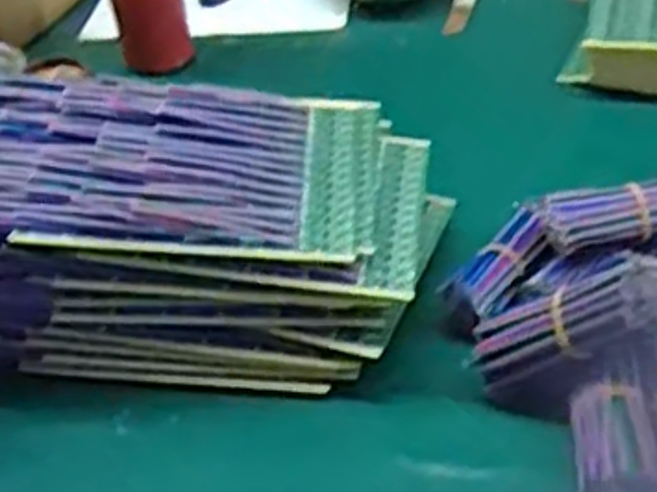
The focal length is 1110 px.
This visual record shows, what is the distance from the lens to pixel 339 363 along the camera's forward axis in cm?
64.5

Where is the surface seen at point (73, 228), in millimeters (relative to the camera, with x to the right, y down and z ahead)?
(-144, -10, 624)

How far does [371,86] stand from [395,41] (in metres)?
0.052

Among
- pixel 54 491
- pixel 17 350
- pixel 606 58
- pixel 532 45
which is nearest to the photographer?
pixel 54 491

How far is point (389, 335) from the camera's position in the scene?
2.085 ft

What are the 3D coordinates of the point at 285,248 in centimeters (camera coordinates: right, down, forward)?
(-2.4, 0.1, 62.5)

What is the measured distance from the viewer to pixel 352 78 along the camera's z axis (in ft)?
3.129

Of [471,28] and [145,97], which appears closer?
[145,97]

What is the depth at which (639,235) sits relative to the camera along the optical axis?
2.135ft

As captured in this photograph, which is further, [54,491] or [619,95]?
[619,95]

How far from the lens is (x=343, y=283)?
630mm

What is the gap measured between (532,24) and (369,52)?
0.464 ft

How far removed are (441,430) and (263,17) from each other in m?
0.508

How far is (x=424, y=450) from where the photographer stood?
0.613m

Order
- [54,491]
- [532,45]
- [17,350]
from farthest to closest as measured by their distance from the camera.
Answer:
[532,45] → [17,350] → [54,491]

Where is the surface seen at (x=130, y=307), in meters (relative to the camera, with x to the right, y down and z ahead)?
(-0.116, 0.036, 0.647)

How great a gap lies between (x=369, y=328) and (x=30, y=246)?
19.8 centimetres

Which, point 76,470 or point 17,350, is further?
point 17,350

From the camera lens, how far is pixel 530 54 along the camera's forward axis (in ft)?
3.028

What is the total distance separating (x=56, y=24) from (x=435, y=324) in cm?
54.3

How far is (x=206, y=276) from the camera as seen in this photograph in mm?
631

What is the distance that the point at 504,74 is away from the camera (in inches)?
36.03

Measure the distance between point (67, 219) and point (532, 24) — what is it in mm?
480
